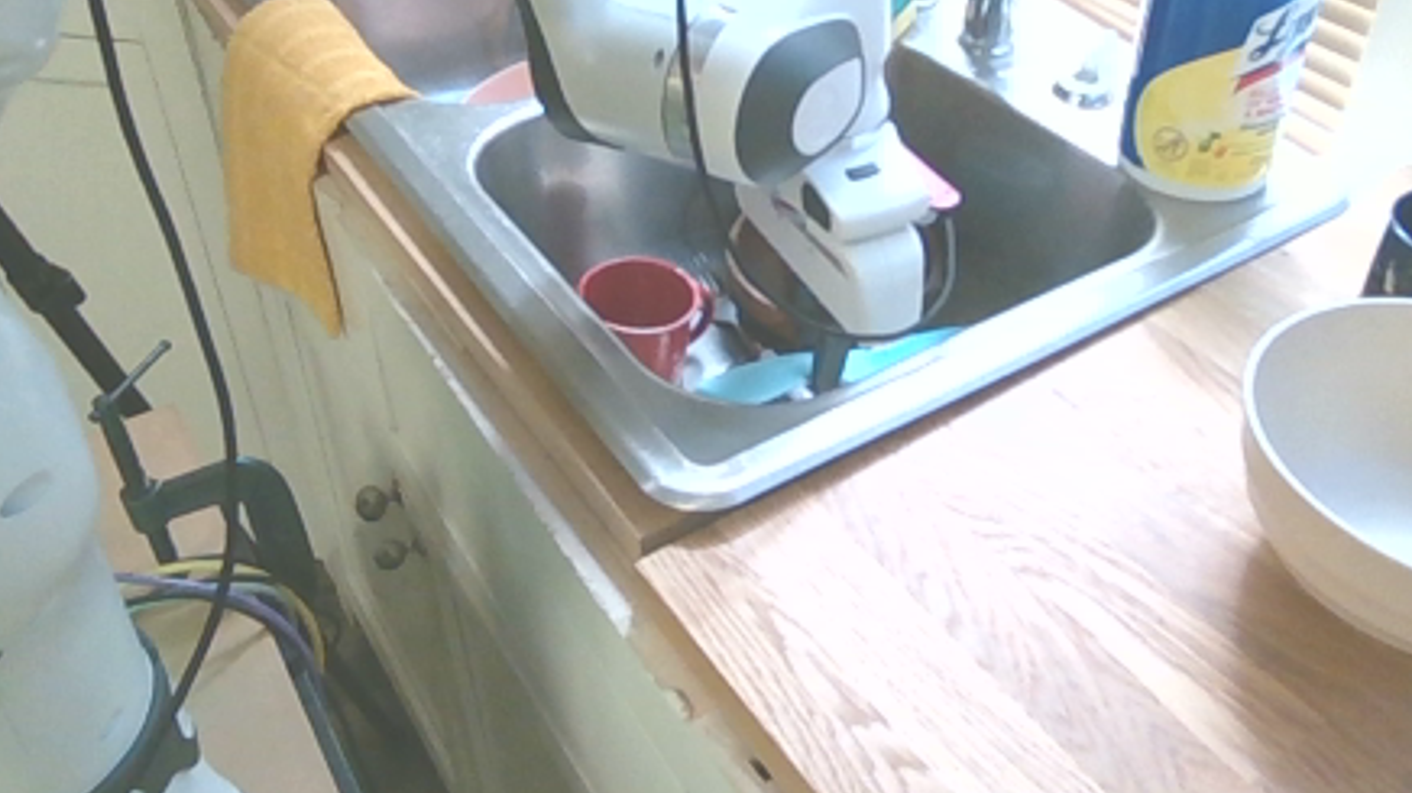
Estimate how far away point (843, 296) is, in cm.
78.9
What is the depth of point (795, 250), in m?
0.84
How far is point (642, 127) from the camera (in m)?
0.69
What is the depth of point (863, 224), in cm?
73.6
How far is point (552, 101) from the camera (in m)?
0.71
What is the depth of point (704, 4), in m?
0.68
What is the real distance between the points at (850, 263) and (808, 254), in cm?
7.9
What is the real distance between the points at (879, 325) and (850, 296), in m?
0.03
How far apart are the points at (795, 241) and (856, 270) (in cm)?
10.0
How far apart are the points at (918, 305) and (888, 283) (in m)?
0.03
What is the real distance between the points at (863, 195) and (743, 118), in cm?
12.5
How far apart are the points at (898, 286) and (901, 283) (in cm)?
0.3
